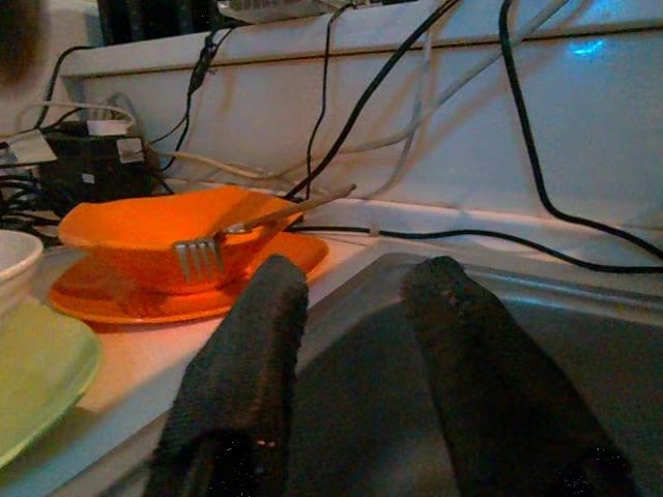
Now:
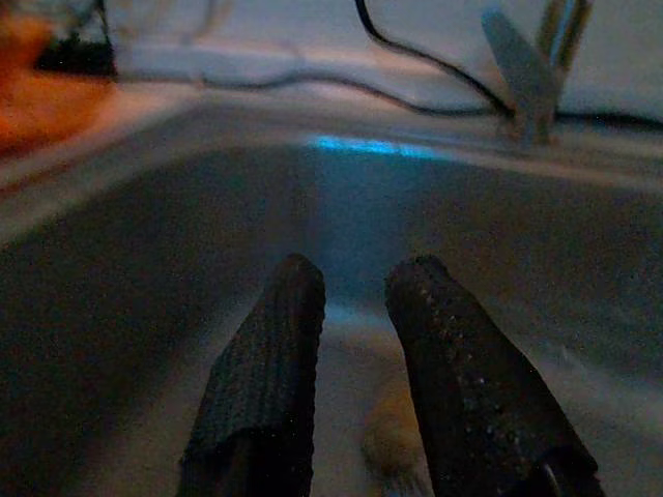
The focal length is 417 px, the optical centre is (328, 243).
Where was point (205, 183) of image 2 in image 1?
[399, 327]
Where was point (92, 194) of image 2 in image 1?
[330, 337]
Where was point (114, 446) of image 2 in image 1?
out of view
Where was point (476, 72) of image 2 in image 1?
[644, 236]
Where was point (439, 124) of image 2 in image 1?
[611, 283]
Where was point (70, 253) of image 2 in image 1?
[315, 386]
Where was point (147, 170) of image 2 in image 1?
[362, 316]
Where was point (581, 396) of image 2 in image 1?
out of view
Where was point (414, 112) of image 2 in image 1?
[578, 265]
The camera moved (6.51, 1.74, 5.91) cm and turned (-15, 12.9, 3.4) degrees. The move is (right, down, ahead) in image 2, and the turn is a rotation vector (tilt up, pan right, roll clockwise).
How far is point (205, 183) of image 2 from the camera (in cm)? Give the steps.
Same point in image 1: (399, 327)
Lens distortion: small
Without the rotation = (399, 327) rotated by (15, -12.9, -3.4) degrees = (305, 214)
Shift in x = 305 − 205 = 100 px
Pixels from centre = 305 − 328 = -23 px
Depth = (focal length × move right − pixels from centre × move ahead) ÷ shift = (417 × 6.51 − (-23) × 5.91) ÷ 100 = (2714.67 − (-135.93)) ÷ 100 = 2850.6 ÷ 100 = 28.5 cm
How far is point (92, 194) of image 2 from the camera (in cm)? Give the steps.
Same point in image 1: (330, 337)
Lens distortion: small
Without the rotation = (330, 337) rotated by (15, -12.9, -3.4) degrees = (238, 229)
Shift in x = 238 − 92 = 146 px
Pixels from centre = 238 − 328 = -90 px
Depth = (focal length × move right − pixels from centre × move ahead) ÷ shift = (417 × 6.51 − (-90) × 5.91) ÷ 146 = (2714.67 − (-531.9)) ÷ 146 = 3246.57 ÷ 146 = 22.2 cm
